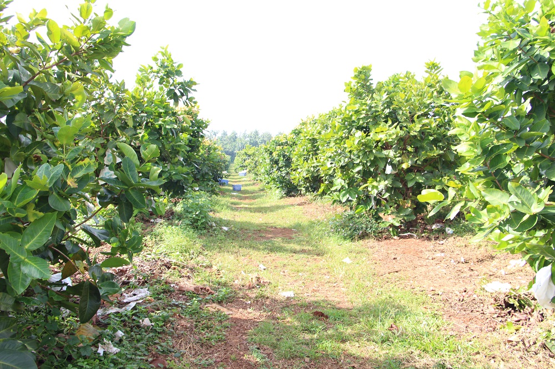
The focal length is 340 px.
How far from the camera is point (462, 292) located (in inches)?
143

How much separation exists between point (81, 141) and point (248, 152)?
84.2 feet

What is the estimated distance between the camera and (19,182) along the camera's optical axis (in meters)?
1.87

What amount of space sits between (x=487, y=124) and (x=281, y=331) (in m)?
2.37

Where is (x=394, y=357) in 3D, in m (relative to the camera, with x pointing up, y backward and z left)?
(-1.33, -2.64, -0.90)

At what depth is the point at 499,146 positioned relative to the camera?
212 centimetres

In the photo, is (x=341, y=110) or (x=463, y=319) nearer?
(x=463, y=319)

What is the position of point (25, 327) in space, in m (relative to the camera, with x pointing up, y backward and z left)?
(-0.90, -2.16, 1.59)

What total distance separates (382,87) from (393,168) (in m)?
1.57

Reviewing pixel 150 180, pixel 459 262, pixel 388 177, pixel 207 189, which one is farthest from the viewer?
pixel 207 189

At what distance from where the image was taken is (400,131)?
5.54 meters

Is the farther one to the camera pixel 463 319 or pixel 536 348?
pixel 463 319

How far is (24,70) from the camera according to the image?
1.98m

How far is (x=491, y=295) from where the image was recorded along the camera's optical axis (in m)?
3.40

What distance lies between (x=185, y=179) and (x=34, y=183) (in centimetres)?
503

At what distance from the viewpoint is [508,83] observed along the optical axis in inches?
88.8

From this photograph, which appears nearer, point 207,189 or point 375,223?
point 375,223

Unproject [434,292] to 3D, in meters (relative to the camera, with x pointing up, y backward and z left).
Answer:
(-1.19, -3.76, -1.72)

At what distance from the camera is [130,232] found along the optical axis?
7.67 ft

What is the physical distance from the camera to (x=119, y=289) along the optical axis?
2092mm

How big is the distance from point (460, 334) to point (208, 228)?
5.00m

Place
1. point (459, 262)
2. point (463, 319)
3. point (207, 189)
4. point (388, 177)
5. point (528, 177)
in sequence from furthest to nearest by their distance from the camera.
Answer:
point (207, 189)
point (388, 177)
point (459, 262)
point (463, 319)
point (528, 177)

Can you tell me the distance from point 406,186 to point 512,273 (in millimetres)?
2390
